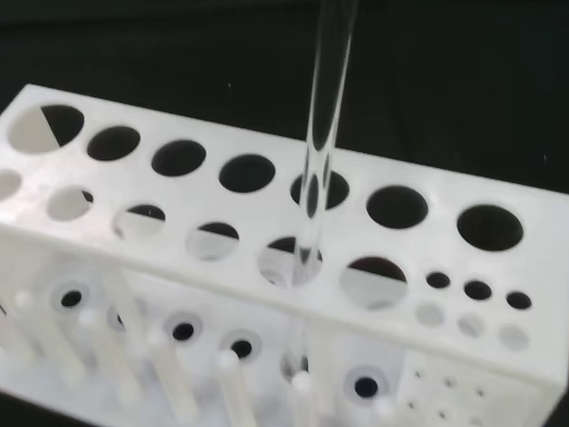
* **shallower of the surface at (439, 35) and the surface at (349, 163):** surface at (349, 163)
* **estimated depth of the surface at (280, 156) (meters):** 0.245
* **camera depth of the white test tube rack at (203, 269) (meters):** 0.216
